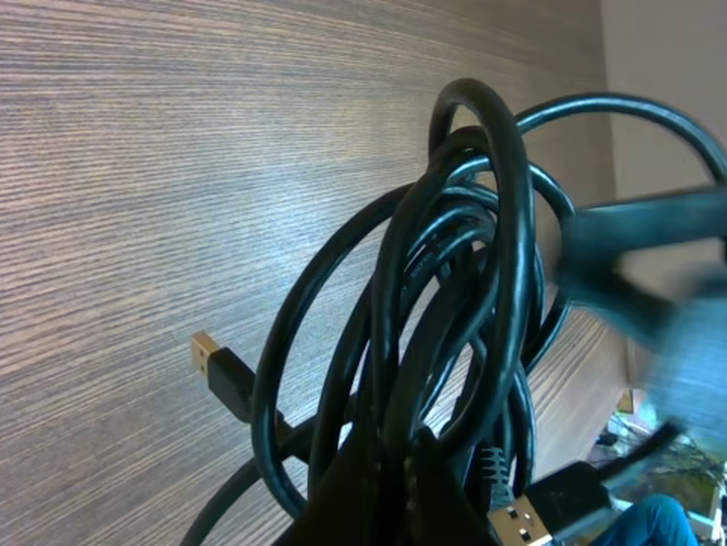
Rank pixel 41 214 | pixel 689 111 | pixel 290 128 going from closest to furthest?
pixel 41 214 < pixel 290 128 < pixel 689 111

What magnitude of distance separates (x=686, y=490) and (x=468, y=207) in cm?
257.7

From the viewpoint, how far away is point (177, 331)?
24.4 cm

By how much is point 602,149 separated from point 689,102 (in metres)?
0.132

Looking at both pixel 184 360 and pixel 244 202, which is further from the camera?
pixel 244 202

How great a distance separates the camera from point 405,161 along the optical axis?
372 mm

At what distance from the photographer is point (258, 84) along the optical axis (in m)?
0.277

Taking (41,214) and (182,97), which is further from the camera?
(182,97)

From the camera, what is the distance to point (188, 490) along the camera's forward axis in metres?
0.247

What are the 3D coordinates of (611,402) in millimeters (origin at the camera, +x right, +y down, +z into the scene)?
(394, 206, 754)

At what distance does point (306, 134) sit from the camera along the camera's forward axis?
0.301 m

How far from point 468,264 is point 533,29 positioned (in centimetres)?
53.8

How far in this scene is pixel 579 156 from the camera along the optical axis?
64.1cm

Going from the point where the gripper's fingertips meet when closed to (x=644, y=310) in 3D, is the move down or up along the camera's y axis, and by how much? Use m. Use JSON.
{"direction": "up", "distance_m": 0.027}

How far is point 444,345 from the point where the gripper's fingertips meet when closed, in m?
0.023

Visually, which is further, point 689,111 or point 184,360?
point 689,111

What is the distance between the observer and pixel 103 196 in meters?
0.220

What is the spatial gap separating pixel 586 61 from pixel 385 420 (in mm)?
732

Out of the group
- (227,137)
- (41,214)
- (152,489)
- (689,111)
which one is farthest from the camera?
(689,111)

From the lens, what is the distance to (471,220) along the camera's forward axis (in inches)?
4.57

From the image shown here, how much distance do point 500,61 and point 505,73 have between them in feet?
0.045

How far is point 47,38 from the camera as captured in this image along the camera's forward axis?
20.5cm

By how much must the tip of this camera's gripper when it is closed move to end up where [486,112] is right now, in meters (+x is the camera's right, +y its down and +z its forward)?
(0.022, -0.069, 0.011)

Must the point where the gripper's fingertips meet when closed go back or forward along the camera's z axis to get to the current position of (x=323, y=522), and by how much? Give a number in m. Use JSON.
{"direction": "back", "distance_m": 0.036}

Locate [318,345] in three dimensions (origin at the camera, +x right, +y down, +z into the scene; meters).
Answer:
(-0.027, 0.045, 0.308)

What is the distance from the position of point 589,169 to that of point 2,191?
0.670 m

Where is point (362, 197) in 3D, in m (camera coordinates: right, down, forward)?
(0.000, -0.051, 0.337)
